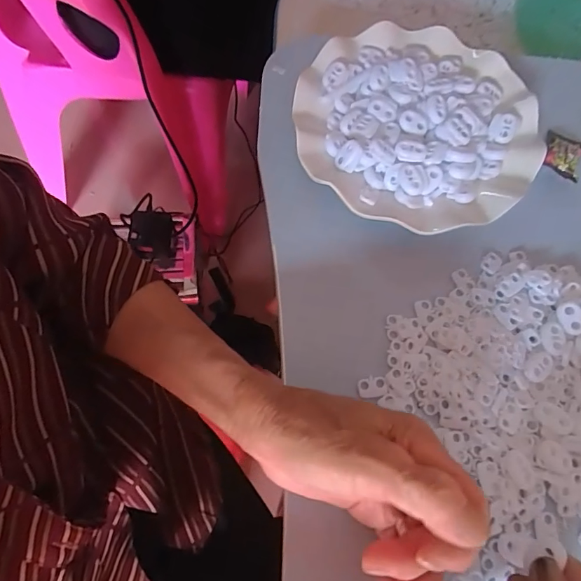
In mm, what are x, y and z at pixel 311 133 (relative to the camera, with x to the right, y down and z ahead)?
(15, -113, 326)

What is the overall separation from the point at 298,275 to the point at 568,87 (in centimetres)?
28.2

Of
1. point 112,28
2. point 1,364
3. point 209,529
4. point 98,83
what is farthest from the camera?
point 98,83

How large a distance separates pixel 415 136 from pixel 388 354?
157 mm

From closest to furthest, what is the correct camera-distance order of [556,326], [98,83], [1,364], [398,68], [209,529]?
[1,364], [556,326], [398,68], [209,529], [98,83]

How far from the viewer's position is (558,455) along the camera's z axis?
25.3 cm

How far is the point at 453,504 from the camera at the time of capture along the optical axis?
0.184m

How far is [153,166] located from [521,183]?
4.405 ft

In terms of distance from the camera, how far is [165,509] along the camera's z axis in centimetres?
34.0

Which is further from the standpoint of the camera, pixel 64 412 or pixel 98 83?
pixel 98 83

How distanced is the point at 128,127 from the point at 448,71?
1.290 meters

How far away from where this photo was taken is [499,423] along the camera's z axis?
26.5 cm

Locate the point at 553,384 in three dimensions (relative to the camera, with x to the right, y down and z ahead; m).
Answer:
(0.165, 0.059, 0.277)

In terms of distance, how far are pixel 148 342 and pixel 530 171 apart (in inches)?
11.24

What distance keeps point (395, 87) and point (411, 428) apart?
0.816ft

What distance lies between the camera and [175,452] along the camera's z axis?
38.4cm

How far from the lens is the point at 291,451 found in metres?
0.200

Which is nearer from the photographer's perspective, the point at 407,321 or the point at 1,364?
the point at 1,364

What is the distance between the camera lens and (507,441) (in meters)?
0.262

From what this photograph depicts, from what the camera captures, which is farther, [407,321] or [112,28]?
[112,28]

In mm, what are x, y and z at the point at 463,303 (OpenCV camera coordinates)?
(116, 9, 299)

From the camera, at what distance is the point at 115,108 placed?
1392 mm

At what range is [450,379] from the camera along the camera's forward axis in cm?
27.5
